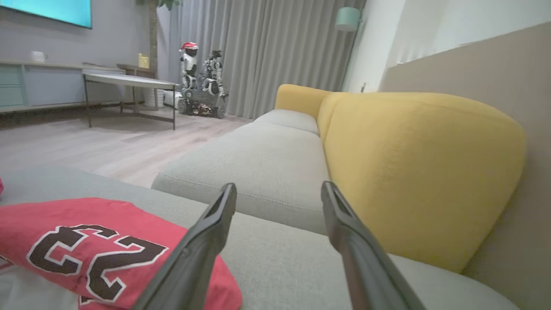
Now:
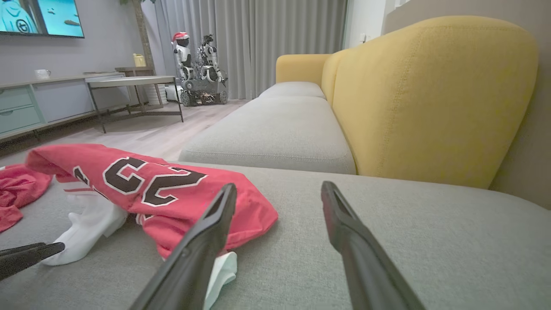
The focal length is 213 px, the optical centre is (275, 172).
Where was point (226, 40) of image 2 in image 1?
[233, 59]
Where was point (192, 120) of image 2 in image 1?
[183, 130]
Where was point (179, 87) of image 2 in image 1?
[178, 93]
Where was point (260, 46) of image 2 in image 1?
[265, 70]
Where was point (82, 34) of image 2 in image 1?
[90, 25]
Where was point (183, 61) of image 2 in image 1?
[188, 70]
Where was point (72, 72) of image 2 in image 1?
[70, 60]
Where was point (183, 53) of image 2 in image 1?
[189, 62]
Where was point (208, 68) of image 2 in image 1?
[211, 81]
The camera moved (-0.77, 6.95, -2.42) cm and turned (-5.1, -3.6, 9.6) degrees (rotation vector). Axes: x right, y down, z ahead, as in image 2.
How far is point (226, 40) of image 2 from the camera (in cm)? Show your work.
Same point in image 1: (233, 59)
Lens distortion: small
Corrected for the turn = (233, 59) rotated by (5.1, 3.6, -9.6) degrees = (224, 43)
Parallax in y = 43 - 40 = 3 px, too small to triangulate
Estimated depth ≈ 337.8 cm
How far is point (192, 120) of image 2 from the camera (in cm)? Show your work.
Same point in image 1: (183, 130)
Lens distortion: small
Corrected for the turn = (183, 130) rotated by (5.1, 3.6, -9.6) degrees = (190, 126)
Parallax in y = 126 - 120 = 6 px, too small to triangulate
Estimated depth ≈ 237.5 cm
